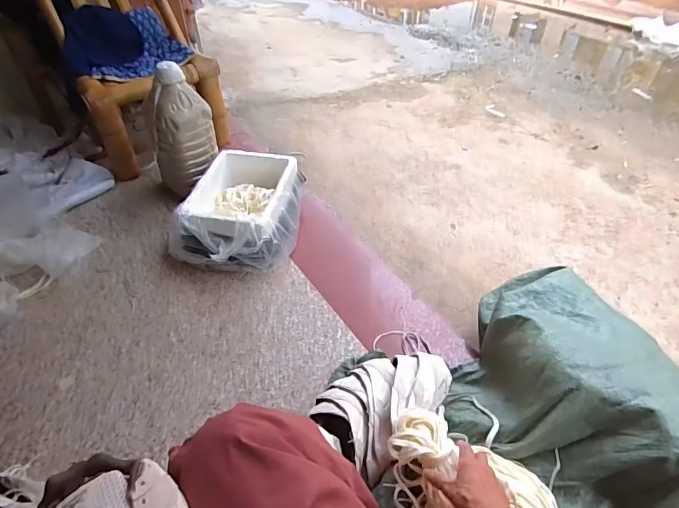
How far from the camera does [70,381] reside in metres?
0.859

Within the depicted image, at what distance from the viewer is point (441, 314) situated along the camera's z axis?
107.2 cm

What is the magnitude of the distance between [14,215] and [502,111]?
215.8cm

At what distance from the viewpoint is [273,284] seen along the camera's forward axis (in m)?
1.113

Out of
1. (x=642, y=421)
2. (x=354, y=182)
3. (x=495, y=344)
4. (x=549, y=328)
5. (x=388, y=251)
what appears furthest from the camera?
(x=354, y=182)

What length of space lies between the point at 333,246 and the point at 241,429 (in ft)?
2.769

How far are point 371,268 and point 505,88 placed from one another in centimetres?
182.7

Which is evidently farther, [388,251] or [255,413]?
[388,251]

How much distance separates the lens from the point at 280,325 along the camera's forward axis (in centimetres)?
101.8

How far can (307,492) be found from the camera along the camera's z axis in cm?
37.9

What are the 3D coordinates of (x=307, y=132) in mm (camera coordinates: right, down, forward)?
(-136, -512, 1781)

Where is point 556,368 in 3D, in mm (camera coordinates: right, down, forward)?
(352, 187, 686)

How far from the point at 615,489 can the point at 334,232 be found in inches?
34.92

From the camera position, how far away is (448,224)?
4.595 ft

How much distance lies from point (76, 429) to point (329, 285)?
2.130 feet

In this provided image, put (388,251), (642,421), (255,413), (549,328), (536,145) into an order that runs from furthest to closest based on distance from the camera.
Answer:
(536,145)
(388,251)
(549,328)
(642,421)
(255,413)

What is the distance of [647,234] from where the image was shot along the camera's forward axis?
1.510 metres

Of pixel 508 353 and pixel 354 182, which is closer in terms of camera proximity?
pixel 508 353

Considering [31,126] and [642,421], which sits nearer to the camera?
[642,421]

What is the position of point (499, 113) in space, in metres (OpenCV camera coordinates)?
(0.807, -0.707, 2.173)

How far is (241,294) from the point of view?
42.58 inches

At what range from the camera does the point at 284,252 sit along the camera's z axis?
1105mm

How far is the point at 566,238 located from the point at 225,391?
119.0 centimetres
